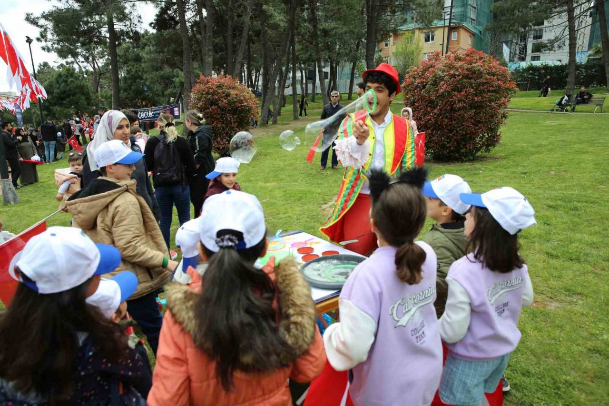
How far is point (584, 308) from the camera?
3.71 meters

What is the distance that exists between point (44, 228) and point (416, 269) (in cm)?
316

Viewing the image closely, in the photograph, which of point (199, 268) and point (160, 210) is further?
point (160, 210)

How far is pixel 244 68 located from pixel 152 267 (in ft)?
156

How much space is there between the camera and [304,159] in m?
12.2

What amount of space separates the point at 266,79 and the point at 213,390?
24.5 metres

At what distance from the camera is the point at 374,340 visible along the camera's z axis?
5.68ft

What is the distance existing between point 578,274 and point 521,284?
2977mm

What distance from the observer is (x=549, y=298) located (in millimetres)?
3941

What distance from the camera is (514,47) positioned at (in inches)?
2322

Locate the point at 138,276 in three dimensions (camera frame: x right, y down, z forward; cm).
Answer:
(-118, 53, 277)

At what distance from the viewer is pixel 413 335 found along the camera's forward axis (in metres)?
1.78

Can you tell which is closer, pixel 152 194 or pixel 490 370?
pixel 490 370

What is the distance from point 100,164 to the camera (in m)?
2.93

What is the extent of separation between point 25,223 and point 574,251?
30.4ft

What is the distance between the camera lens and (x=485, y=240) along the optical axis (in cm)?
200

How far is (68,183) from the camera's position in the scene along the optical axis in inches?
184

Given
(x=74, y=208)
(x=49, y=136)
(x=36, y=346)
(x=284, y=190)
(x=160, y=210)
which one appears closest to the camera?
(x=36, y=346)

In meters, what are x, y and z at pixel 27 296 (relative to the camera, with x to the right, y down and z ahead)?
(-1.00, 0.34, 1.41)

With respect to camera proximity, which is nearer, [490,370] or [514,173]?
[490,370]

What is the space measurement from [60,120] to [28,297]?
32823 millimetres

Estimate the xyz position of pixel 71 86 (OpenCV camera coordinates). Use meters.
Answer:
(-19.56, -9.75, 32.62)

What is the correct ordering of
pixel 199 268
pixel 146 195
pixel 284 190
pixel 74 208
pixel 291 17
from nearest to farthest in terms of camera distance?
pixel 199 268, pixel 74 208, pixel 146 195, pixel 284 190, pixel 291 17
